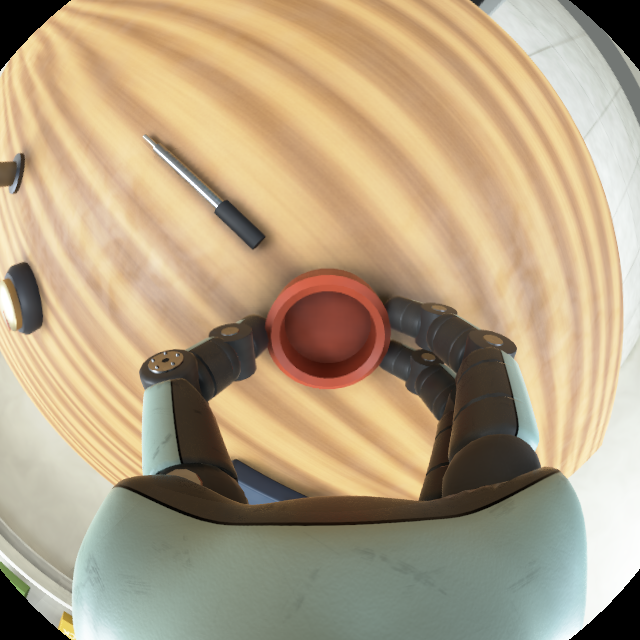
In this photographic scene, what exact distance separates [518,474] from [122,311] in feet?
0.838

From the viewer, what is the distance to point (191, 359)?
0.092 meters

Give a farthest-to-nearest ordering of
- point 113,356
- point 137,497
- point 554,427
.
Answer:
point 554,427, point 113,356, point 137,497

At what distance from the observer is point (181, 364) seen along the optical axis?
88 mm

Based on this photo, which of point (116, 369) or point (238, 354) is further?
point (116, 369)

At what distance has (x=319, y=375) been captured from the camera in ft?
0.516

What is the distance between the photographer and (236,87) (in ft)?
0.339

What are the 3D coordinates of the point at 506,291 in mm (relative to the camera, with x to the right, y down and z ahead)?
(146, -22, 151)

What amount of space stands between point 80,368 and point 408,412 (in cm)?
38.0

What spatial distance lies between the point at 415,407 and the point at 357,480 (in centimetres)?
12.4

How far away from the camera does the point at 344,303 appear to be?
0.156 m

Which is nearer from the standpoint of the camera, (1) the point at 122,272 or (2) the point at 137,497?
(2) the point at 137,497

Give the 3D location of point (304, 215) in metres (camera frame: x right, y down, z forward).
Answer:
(-0.009, -0.063, 0.139)

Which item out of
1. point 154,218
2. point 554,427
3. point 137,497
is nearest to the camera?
point 137,497

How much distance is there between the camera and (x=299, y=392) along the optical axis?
0.188 metres

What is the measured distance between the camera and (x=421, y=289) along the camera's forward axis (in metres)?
0.154

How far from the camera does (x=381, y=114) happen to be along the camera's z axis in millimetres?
111

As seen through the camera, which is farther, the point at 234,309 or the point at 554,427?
the point at 554,427

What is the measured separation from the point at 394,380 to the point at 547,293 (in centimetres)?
16.3

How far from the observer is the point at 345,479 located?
237 mm

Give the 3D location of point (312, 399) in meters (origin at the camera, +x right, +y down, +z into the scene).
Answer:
(-0.006, 0.064, 0.190)

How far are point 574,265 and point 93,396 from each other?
56.8 cm

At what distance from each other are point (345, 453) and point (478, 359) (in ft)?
0.620
